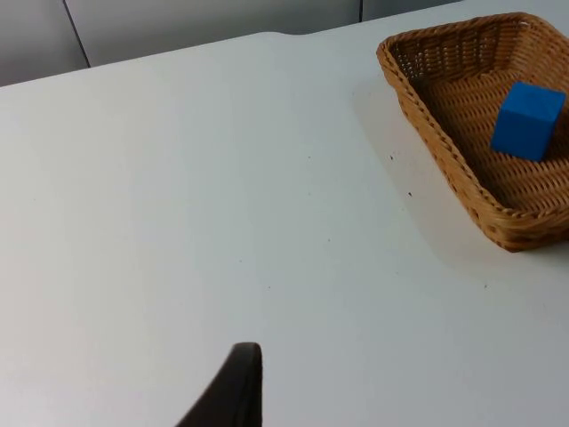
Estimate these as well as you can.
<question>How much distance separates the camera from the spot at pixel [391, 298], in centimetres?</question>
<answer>46</answer>
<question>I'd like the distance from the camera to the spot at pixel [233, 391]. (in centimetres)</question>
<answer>9</answer>
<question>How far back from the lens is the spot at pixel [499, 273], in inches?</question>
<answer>18</answer>
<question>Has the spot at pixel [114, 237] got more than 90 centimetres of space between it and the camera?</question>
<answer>Nope</answer>
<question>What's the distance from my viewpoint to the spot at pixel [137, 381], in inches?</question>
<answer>17</answer>
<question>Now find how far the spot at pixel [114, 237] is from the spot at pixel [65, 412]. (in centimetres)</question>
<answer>17</answer>
